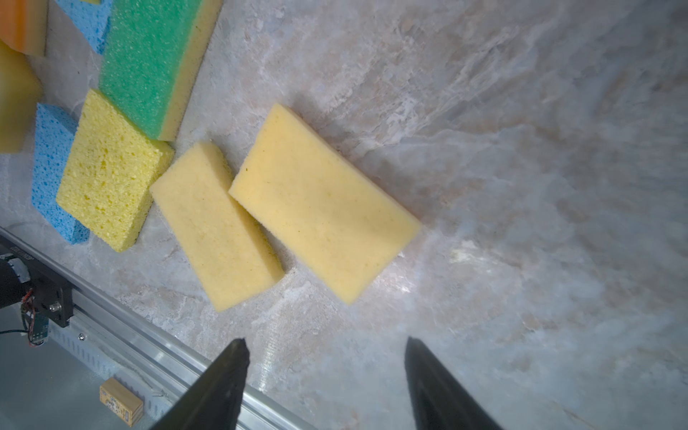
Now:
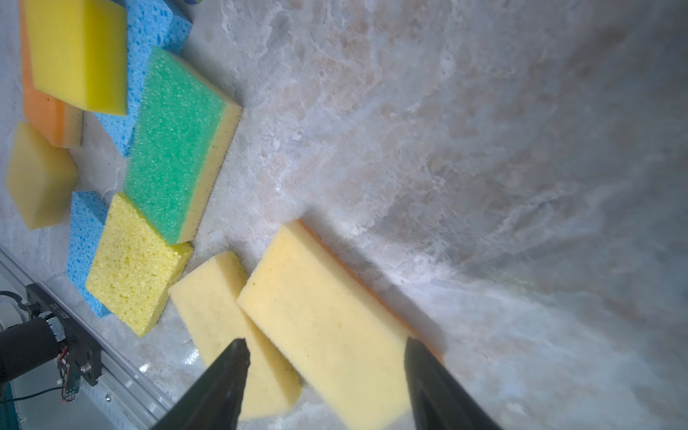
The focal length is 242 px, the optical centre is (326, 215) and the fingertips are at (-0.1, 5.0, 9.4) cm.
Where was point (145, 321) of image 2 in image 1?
[124, 233]
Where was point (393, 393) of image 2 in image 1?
[376, 250]
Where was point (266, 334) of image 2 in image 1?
[258, 220]
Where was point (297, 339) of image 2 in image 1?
[289, 217]
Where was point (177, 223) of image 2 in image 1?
[159, 112]
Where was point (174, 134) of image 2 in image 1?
[155, 13]
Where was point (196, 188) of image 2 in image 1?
[178, 74]
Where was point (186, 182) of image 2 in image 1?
[168, 65]
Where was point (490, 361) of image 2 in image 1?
[449, 205]
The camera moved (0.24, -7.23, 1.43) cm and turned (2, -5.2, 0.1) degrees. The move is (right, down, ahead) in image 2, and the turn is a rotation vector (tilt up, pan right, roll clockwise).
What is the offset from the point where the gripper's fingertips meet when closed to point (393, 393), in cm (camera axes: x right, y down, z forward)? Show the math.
Same point in image 1: (376, 250)
Lens distortion: small
Corrected for the turn = (376, 250) rotated by (-2, 5.2, -0.1) degrees = (400, 259)
Disparity in y = 259 − 393 = -134 px
Pixels from centre = 259 − 215 = 44 px
Depth = (focal length × move down − pixels from centre × move ahead) / disparity = (242 × (-7.23) − 44 × 1.43) / (-134) = (-1749.66 − 62.92) / (-134) = -1812.58 / (-134) = 13.5 cm
Right of the camera ≈ 3.8 cm
Down from the camera ≈ 9.4 cm
From the fingertips = (right, down, depth) − fingertips = (3.8, 9.4, 13.5) − (-0.1, 5.0, 9.4) = (3.9, 4.4, 4.1) cm
Would closing now pinch that exact spot? no
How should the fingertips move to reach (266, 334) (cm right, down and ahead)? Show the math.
Same point in image 1: (258, 220)
Lens distortion: small
Corrected for the turn = (258, 220) rotated by (-2, 5.2, -0.1) degrees = (281, 228)
Disparity in y = 228 − 334 = -106 px
Pixels from centre = 228 − 215 = 13 px
Depth = (focal length × move down − pixels from centre × move ahead) / disparity = (242 × (-7.23) − 13 × 1.43) / (-106) = (-1749.66 − 18.59) / (-106) = -1768.25 / (-106) = 16.7 cm
Right of the camera ≈ -4.1 cm
Down from the camera ≈ 7.8 cm
From the fingertips = (right, down, depth) − fingertips = (-4.1, 7.8, 16.7) − (-0.1, 5.0, 9.4) = (-4.0, 2.8, 7.3) cm
Would closing now pinch that exact spot? no
